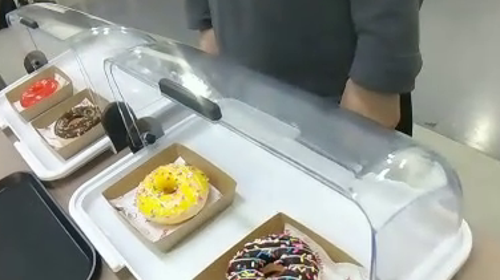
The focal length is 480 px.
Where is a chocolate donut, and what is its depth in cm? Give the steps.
Position in the image: (271, 276)
Edge pixels: (228, 276), (318, 276)
Size in pixels = 318 - 228 = 90 px
True size: about 8.8 cm
Depth = focal length * true size / size in pixels = 480 * 8.8 / 90 = 46.9 cm
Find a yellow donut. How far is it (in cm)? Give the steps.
Position in the image: (174, 191)
Edge pixels: (137, 195), (208, 195)
Size in pixels = 208 - 137 = 71 px
True size: about 8.9 cm
Depth = focal length * true size / size in pixels = 480 * 8.9 / 71 = 60.2 cm
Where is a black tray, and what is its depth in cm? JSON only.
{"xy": [8, 263], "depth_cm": 63.3}
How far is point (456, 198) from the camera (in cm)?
37.7
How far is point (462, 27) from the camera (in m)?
2.26
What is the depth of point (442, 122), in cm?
179.1
